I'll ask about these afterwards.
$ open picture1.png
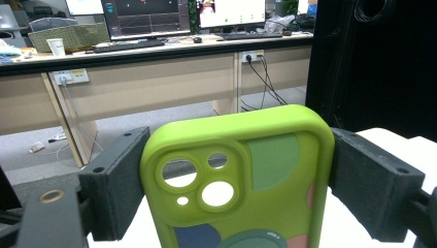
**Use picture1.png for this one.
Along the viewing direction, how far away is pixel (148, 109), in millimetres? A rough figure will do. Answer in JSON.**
{"answer_mm": 1630}

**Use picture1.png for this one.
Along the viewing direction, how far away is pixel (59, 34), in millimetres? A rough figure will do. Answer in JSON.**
{"answer_mm": 1358}

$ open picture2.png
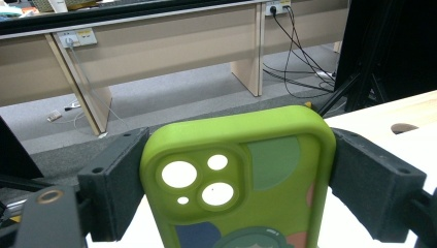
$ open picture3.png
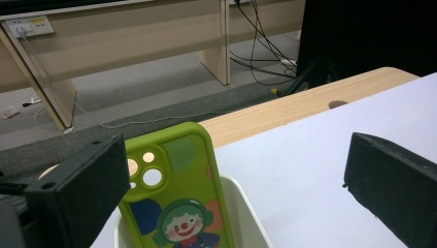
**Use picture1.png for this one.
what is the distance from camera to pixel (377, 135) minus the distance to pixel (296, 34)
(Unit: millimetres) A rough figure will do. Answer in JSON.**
{"answer_mm": -1149}

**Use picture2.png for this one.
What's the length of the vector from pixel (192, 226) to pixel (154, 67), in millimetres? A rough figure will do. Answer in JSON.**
{"answer_mm": 1506}

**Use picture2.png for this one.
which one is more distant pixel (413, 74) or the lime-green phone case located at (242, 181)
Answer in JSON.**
{"answer": "pixel (413, 74)"}

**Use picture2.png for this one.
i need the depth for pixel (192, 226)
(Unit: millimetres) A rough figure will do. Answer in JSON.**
{"answer_mm": 80}

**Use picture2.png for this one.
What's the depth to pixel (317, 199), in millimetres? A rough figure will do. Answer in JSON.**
{"answer_mm": 86}

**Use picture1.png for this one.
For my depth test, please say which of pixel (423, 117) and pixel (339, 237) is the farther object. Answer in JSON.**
{"answer": "pixel (423, 117)"}

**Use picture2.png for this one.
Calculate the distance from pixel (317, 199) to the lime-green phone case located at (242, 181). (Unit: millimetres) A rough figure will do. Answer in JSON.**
{"answer_mm": 33}

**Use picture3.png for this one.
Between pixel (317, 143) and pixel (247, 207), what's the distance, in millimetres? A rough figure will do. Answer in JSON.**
{"answer_mm": 233}

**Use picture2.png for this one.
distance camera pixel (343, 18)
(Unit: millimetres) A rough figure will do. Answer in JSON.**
{"answer_mm": 1597}

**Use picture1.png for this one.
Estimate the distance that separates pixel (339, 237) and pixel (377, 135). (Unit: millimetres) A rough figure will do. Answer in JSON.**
{"answer_mm": 384}

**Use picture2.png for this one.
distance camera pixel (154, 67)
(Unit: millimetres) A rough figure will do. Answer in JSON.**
{"answer_mm": 1469}

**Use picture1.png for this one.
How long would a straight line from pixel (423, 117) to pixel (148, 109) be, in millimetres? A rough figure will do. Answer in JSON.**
{"answer_mm": 1585}

